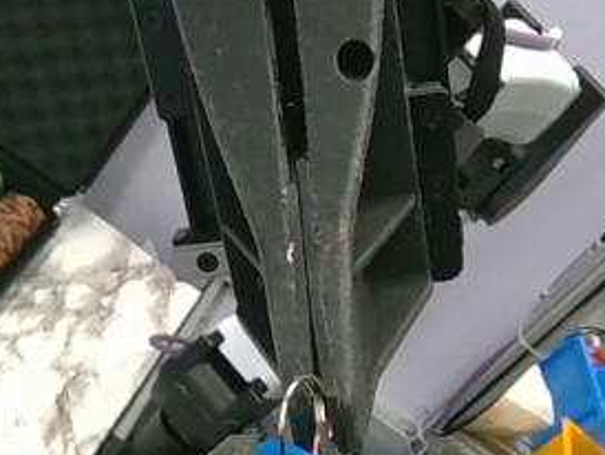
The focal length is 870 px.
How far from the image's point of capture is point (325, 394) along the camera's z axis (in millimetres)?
157

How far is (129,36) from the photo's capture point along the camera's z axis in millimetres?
821

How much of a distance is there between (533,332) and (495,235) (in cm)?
11.1

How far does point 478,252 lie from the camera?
87.8 cm

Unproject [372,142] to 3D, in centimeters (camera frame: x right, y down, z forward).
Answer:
(1.7, -2.0, 21.2)

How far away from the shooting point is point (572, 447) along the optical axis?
1.047m

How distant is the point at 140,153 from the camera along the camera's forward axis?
3.028 feet

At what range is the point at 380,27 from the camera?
0.190 metres

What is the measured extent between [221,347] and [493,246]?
367 millimetres

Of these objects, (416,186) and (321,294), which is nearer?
(321,294)

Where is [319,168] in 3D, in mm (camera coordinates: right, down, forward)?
(4, -11, 178)

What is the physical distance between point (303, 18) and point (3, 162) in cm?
68.1

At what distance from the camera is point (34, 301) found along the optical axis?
76.8 cm

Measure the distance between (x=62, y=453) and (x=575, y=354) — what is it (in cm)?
74.2

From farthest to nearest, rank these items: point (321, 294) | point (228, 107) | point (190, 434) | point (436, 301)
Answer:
point (436, 301) > point (190, 434) > point (228, 107) > point (321, 294)

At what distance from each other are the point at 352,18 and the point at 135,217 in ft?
2.512

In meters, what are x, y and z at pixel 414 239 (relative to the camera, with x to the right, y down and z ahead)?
(0.028, 0.003, 0.220)

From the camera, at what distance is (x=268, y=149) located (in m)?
0.182

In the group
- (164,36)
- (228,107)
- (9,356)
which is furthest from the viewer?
(9,356)

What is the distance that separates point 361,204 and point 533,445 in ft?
3.194

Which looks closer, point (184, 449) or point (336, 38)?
point (336, 38)

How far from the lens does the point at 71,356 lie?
745 mm

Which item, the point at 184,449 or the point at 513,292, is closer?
the point at 184,449
